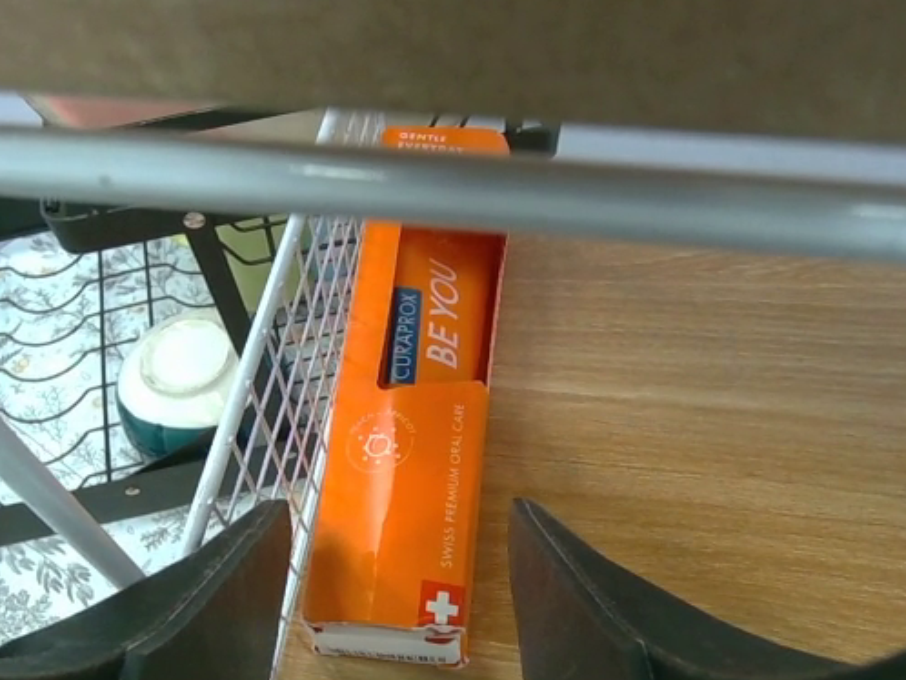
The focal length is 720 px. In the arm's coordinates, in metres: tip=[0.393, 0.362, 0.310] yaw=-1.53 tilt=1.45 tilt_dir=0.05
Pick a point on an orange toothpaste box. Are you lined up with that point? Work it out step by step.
Orange toothpaste box: pixel (392, 566)
Going straight down, the gripper lands at: (397, 521)
Error right in the picture ≈ 0.000 m
Error up in the picture ≈ -0.009 m
Picture right, in the arm's axes = (cos(yaw), sin(yaw)) = (cos(-1.53), sin(-1.53)) = (0.041, -0.999)
Picture up, in the arm's axes = (-sin(yaw), cos(yaw)) = (0.999, 0.041)
Move = error right × picture right + error up × picture up = 0.000 × (0.041, -0.999) + (-0.009) × (0.999, 0.041) = (-0.009, 0.000) m
New position = tip + move = (0.393, 0.362) + (-0.009, 0.000) = (0.384, 0.362) m
Distance to move = √((-0.009)² + 0.000²) = 0.009 m
Lined up (within 0.02 m)? 0.009 < 0.02, so yes
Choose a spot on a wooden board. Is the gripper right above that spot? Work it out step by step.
Wooden board: pixel (755, 426)
Going straight down, the gripper lands at: (397, 521)
Error right in the picture ≈ 0.098 m
Error up in the picture ≈ 0.044 m
Picture right, in the arm's axes = (cos(yaw), sin(yaw)) = (cos(-1.53), sin(-1.53)) = (0.041, -0.999)
Picture up, in the arm's axes = (-sin(yaw), cos(yaw)) = (0.999, 0.041)
Move = error right × picture right + error up × picture up = 0.098 × (0.041, -0.999) + 0.044 × (0.999, 0.041) = (0.048, -0.096) m
New position = tip + move = (0.393, 0.362) + (0.048, -0.096) = (0.441, 0.266) m
Distance to move = √(0.048² + (-0.096)²) = 0.107 m
Lined up (within 0.02 m)? 0.107 ≥ 0.02, so no
